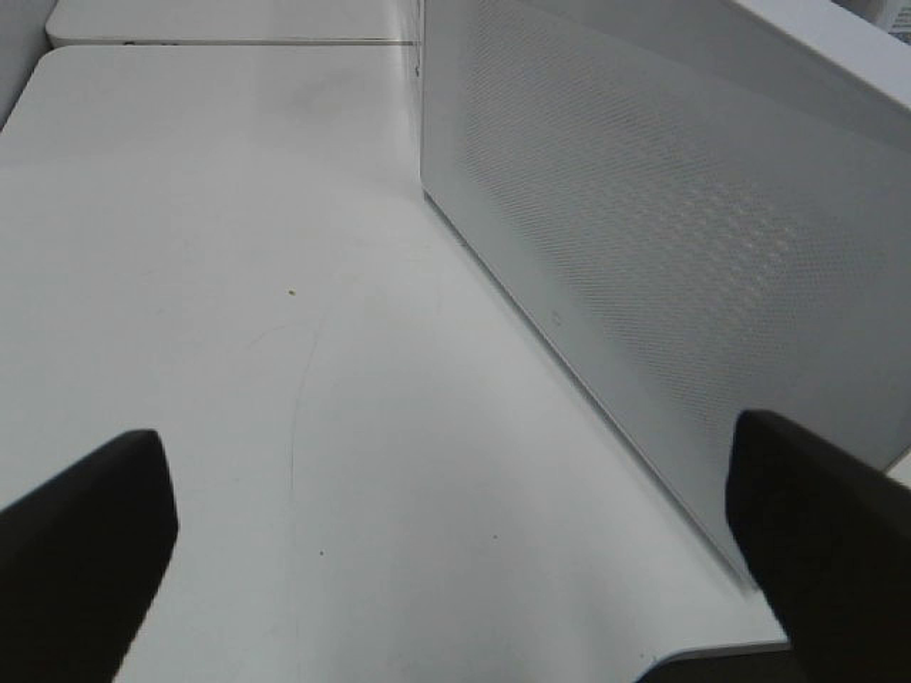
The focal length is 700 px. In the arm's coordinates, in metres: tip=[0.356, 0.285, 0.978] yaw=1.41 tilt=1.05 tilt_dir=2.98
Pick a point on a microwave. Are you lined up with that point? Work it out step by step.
Microwave: at (685, 244)
Going straight down, the gripper lands: below the image
Offset right in the image ≈ 0.106 m
Offset up in the image ≈ 0.167 m
Image right, in the arm's axes = (cos(yaw), sin(yaw)) = (cos(1.41), sin(1.41)) = (0.160, 0.987)
Image up, in the arm's axes = (-sin(yaw), cos(yaw)) = (-0.987, 0.160)
Move = offset right × image right + offset up × image up = 0.106 × (0.160, 0.987) + 0.167 × (-0.987, 0.160) = (-0.148, 0.131) m
Target = tip + move = (0.356, 0.285) + (-0.148, 0.131) = (0.208, 0.416) m
Distance to move = √((-0.148)² + 0.131²) = 0.198 m
Lined up (within 0.02 m)? 0.198 ≥ 0.02, so no
